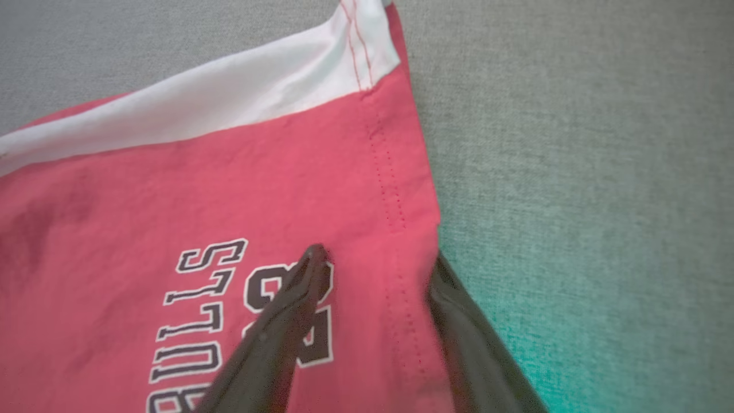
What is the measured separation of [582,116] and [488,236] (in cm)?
6.1

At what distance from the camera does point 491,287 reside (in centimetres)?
9.7

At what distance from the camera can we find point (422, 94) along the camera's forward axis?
0.120 metres

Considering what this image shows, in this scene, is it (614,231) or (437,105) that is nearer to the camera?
(614,231)

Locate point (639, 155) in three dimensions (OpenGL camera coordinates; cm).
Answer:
(9.9, 2.7, -9.9)

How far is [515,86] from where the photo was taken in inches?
4.50

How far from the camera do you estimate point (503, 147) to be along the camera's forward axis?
0.355 feet

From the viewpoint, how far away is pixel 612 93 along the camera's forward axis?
0.107 meters

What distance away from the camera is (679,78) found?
10.5 centimetres

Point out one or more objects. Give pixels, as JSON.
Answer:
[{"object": "leg hem", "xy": [401, 189]}]

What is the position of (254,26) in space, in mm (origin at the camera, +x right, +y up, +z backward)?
(-62, 113, -154)

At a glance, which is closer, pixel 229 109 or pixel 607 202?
pixel 607 202

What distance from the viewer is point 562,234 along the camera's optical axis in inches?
3.82

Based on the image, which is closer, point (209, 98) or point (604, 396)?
point (604, 396)

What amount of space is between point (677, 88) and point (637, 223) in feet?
0.203

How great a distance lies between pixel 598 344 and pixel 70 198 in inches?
8.47

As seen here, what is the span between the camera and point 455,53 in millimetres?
124

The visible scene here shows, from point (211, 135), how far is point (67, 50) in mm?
177
